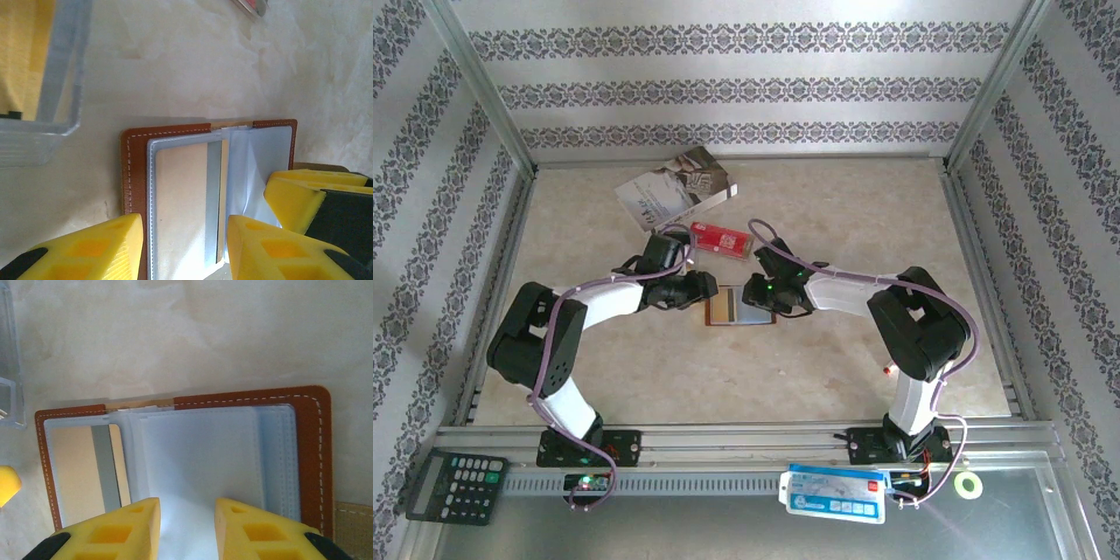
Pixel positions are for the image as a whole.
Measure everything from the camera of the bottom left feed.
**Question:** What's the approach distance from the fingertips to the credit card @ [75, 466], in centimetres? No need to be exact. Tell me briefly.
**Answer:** 4 centimeters forward.

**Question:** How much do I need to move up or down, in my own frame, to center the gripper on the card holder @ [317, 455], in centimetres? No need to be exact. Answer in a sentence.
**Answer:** Go 3 centimeters up.

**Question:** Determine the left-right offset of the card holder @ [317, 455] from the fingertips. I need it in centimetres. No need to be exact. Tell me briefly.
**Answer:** Roughly 4 centimeters to the right for the card holder @ [317, 455].

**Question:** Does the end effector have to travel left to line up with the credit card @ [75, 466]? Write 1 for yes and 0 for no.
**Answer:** 1

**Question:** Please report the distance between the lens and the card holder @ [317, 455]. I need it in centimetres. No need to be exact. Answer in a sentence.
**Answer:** That's 8 centimeters.

